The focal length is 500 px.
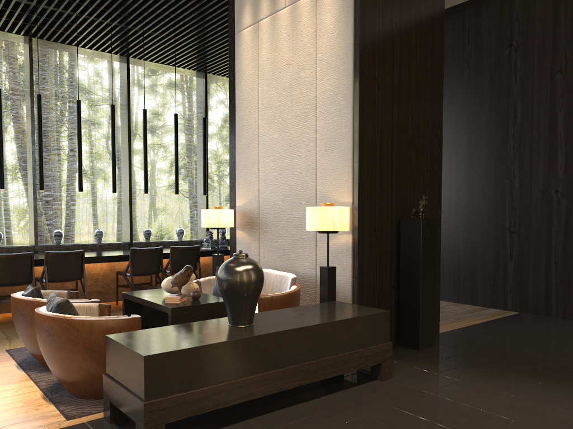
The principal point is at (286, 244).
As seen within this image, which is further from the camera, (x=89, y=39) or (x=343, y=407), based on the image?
(x=89, y=39)

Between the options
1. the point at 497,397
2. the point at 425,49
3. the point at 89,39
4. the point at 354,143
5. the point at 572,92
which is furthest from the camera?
the point at 89,39

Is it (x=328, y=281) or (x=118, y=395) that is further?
(x=328, y=281)

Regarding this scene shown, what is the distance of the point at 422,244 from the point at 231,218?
7.37ft

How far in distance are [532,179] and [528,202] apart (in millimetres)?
287

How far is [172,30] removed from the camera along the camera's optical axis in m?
7.31

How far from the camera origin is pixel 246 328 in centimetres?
315

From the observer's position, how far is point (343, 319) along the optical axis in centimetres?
344

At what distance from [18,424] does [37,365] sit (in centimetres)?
126

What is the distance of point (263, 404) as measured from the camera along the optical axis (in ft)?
10.6

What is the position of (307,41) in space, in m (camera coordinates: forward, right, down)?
(4.85, 0.21, -1.99)

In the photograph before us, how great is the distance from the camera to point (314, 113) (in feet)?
15.8

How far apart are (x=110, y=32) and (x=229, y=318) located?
231 inches

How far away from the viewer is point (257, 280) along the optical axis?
3154mm

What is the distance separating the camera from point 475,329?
5.37 m

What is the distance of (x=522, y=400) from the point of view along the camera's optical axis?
3297 millimetres

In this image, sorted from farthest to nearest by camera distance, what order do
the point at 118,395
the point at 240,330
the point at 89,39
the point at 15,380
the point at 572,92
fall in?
the point at 89,39, the point at 572,92, the point at 15,380, the point at 240,330, the point at 118,395

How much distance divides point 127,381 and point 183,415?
37cm

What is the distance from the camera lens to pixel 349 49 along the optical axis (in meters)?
4.42

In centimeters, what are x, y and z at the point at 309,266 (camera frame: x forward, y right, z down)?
(494, 23, 23)

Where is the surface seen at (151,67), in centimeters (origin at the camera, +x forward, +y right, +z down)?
(892, -242, -319)

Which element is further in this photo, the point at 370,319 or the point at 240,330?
the point at 370,319

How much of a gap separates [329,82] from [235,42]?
5.89ft
